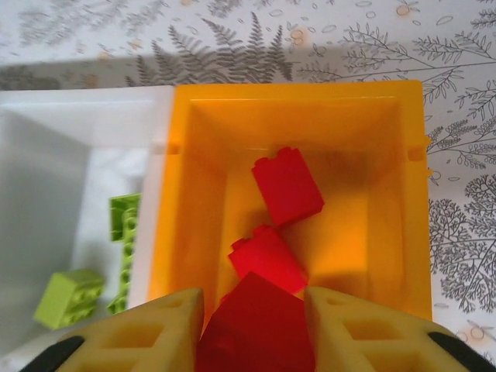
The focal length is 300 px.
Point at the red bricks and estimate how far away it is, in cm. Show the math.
Location: (287, 186)
Edges: (274, 156), (301, 219)
Size in the image = sqrt((301 - 274)**2 + (219 - 156)**2) = 69 px
Actual size ~ 4.1 cm
Depth = focal length * actual size / size in the image = 300 * 4.1 / 69 = 17.8 cm
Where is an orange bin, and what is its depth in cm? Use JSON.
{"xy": [310, 91], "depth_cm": 14.3}
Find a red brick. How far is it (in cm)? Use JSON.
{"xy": [256, 337], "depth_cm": 8.5}
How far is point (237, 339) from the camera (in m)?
0.085
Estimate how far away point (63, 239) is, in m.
0.228
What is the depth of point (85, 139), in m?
0.225
